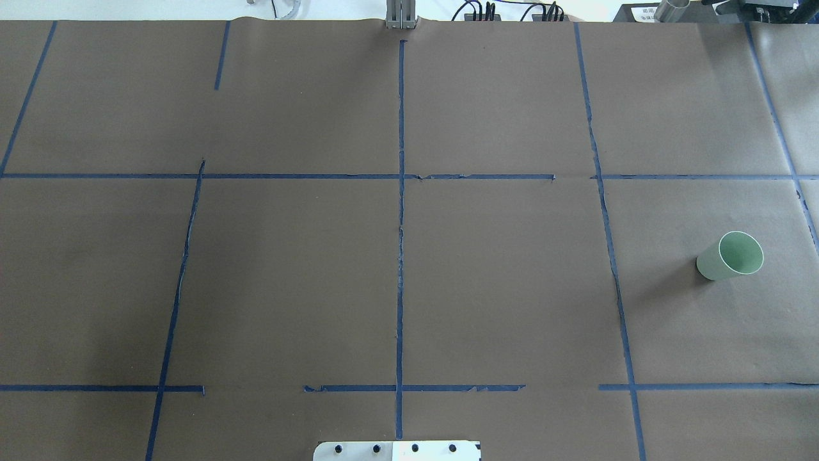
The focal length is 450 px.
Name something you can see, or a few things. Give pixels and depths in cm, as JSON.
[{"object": "green plastic cup", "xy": [736, 253], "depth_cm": 80.5}, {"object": "steel tumbler cup", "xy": [666, 12], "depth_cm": 107.4}, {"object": "aluminium frame post", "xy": [400, 14], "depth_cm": 99.2}]
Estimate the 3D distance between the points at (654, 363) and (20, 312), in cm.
111.6
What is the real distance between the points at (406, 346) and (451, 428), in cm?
15.0
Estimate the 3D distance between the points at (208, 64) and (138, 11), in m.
0.405
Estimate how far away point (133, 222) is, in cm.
85.9
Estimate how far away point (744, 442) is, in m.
0.735
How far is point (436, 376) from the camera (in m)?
0.764
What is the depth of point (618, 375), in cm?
76.5
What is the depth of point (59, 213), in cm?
85.8
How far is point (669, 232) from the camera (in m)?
0.859
